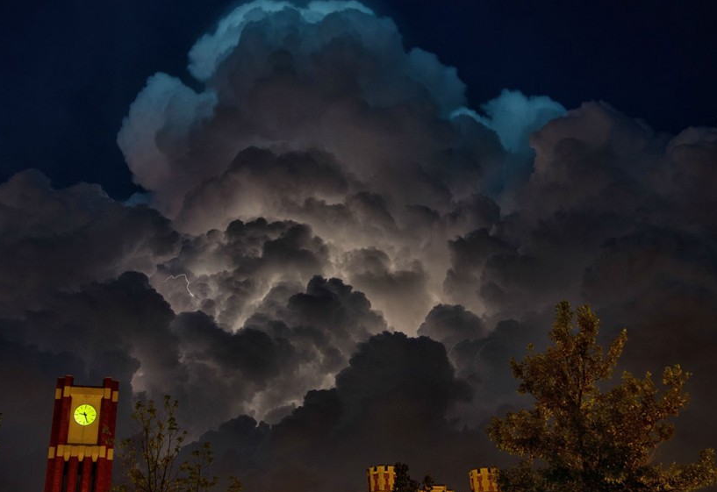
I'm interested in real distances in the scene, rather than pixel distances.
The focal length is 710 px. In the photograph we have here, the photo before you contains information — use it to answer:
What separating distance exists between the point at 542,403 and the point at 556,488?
339 centimetres

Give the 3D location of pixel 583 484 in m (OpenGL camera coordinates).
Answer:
(8.87, -9.44, -28.25)

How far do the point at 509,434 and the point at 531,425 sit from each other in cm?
106

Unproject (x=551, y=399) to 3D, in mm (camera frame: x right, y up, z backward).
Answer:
(8136, -6487, -30137)

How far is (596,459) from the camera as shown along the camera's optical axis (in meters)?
28.2

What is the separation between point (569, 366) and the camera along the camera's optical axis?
3027 cm

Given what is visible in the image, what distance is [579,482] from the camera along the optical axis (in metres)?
28.3

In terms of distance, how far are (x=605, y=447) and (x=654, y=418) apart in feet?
8.35

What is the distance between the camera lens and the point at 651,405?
2853 centimetres

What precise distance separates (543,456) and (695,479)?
5.78 meters

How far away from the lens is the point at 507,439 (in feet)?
100

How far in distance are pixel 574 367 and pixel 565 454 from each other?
3570mm

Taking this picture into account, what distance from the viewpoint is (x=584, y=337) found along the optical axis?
30.0 metres

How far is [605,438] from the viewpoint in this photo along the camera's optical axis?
92.1 ft

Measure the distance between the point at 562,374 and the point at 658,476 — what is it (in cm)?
529

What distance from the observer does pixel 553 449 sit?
29.7m

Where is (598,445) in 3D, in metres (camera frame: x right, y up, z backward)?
(9.36, -7.80, -27.95)

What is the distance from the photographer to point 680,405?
2843 centimetres
